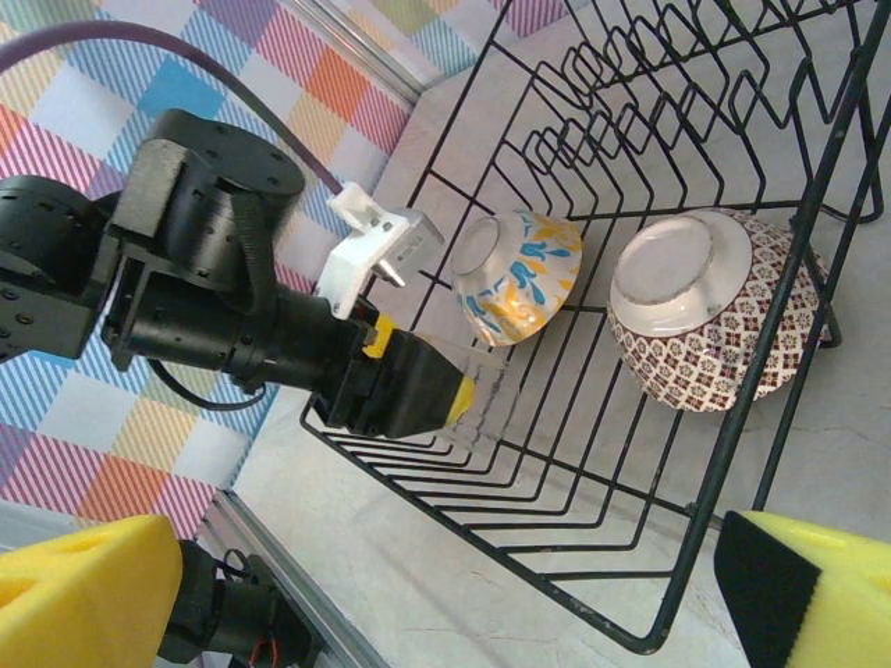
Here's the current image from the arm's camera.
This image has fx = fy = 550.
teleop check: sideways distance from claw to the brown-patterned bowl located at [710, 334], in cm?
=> 12.7 cm right
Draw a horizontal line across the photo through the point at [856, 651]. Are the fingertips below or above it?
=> above
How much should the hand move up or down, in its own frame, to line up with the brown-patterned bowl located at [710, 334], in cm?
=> 4.1 cm down
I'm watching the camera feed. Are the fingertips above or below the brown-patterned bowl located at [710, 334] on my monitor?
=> below
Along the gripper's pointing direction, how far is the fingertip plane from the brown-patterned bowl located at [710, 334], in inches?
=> 6.5 in
